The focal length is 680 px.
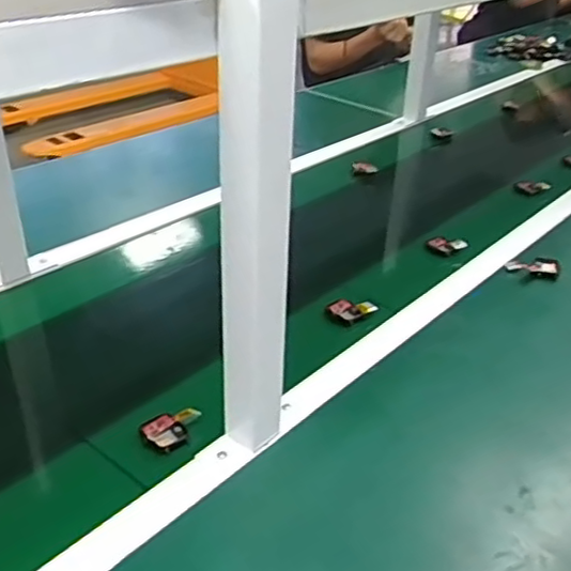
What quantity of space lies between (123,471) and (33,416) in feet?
1.38

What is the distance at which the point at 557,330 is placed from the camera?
820 millimetres

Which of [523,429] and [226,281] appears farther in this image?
[523,429]

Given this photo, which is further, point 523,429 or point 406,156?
point 406,156

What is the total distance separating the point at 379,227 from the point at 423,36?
40.2 cm

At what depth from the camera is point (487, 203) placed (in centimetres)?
116.4

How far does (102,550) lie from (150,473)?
0.09 m

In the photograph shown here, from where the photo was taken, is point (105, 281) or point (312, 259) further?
point (312, 259)

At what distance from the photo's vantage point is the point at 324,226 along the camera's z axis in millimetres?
1638

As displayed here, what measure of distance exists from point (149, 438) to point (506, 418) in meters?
0.35

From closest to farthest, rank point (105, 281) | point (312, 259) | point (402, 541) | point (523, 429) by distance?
point (402, 541) → point (523, 429) → point (105, 281) → point (312, 259)

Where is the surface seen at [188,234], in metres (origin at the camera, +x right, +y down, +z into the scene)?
(-0.143, -0.075, 1.020)

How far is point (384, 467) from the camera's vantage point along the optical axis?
63.2cm

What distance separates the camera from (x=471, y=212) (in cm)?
120.2

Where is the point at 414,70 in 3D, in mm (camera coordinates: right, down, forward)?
(255, -426, 1361)

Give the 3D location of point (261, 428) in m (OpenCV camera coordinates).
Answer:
(-0.022, 0.134, 0.637)

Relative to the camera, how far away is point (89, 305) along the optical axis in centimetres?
94.7

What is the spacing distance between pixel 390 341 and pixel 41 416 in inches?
20.58

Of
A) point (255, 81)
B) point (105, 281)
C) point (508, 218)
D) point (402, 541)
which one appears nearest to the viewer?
point (255, 81)

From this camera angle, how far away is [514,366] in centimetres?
73.0

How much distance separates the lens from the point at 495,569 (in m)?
0.55

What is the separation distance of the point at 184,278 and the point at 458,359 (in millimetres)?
392

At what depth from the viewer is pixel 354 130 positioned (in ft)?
5.36
